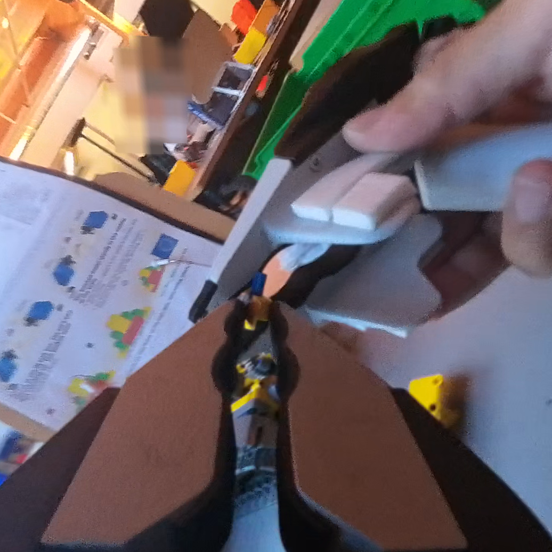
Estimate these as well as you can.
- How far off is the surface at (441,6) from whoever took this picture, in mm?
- 388 mm
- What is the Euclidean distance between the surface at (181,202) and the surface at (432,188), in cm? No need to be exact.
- 45 cm
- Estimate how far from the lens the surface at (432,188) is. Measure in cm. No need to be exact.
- 16 cm
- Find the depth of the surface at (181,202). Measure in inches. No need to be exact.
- 22 in
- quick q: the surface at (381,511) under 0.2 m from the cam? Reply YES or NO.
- YES
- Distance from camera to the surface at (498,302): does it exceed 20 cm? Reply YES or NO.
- YES
